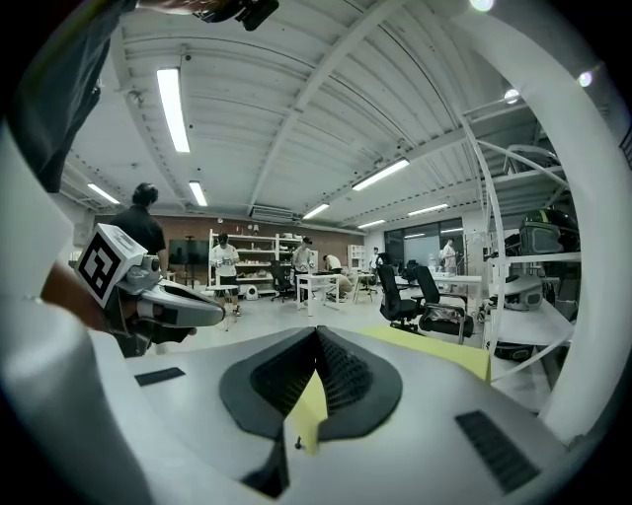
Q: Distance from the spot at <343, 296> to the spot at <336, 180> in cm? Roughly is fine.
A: 303 centimeters
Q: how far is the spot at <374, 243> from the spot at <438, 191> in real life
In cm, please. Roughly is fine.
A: 277 centimeters
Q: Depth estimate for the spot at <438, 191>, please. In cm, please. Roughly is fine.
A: 317 centimeters
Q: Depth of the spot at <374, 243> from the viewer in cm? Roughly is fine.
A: 538 centimeters
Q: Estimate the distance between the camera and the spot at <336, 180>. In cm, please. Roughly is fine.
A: 318 centimeters
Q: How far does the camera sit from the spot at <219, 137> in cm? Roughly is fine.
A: 163 centimeters
